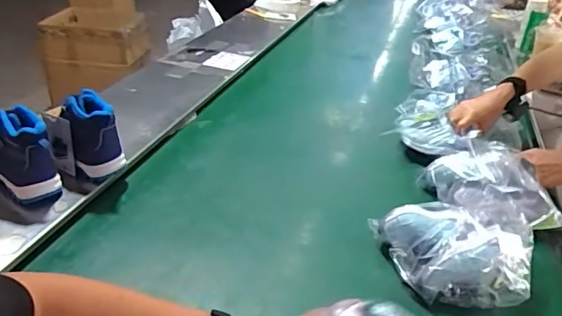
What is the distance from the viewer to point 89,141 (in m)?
0.843

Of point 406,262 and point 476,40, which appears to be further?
point 476,40

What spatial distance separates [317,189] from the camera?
959mm

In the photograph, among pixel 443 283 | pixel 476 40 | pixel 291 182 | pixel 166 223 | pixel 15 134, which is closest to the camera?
pixel 443 283

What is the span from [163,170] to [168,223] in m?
0.160

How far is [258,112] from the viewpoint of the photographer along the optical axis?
4.100 ft

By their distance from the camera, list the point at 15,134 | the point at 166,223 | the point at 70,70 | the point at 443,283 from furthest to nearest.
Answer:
the point at 70,70 > the point at 166,223 > the point at 15,134 > the point at 443,283

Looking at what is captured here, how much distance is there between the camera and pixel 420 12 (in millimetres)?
2219

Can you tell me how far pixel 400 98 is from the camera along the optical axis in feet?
4.205

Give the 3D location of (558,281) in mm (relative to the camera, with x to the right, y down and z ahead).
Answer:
(420, 187, 739)

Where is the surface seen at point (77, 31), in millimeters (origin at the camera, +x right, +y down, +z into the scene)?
(-920, -569, 2209)

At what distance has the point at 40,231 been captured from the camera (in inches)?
29.62

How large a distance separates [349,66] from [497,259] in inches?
40.30

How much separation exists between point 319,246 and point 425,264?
187mm

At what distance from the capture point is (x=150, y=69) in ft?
4.419

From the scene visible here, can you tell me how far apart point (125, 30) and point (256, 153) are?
1.472 meters

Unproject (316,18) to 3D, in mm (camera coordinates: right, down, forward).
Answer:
(157, -615, 2152)

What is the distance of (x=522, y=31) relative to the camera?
5.626ft

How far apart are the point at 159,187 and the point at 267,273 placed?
0.289 metres

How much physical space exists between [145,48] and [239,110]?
1.416 metres

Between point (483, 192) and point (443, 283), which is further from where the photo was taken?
point (483, 192)

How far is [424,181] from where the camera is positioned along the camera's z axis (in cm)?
95.5

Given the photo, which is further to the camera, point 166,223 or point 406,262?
point 166,223
